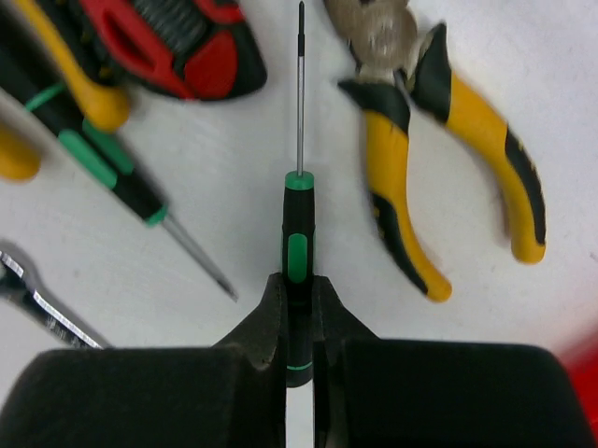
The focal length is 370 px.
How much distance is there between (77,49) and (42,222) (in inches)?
2.80

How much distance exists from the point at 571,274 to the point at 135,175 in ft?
0.621

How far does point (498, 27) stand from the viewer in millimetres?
113

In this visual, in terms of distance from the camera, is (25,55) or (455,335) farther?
(455,335)

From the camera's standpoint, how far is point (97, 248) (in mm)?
143

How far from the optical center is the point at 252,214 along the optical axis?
0.140 meters

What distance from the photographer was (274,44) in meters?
0.111

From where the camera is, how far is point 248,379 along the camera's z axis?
44 mm

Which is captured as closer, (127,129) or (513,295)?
(127,129)

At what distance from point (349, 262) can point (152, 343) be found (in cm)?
10.0

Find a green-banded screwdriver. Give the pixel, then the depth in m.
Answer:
[296, 229], 0.125 m

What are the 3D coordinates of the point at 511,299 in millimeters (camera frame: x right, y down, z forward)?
(98, 34, 172)

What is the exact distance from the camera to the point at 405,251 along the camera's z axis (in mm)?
137

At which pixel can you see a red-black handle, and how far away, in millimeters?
(168, 37), 95 millimeters

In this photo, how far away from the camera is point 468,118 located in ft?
0.373

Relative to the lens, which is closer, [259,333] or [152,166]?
[259,333]

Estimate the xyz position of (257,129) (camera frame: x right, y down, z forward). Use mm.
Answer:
(-16, -33, 124)

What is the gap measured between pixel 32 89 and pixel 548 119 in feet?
0.544

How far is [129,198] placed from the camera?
125 millimetres
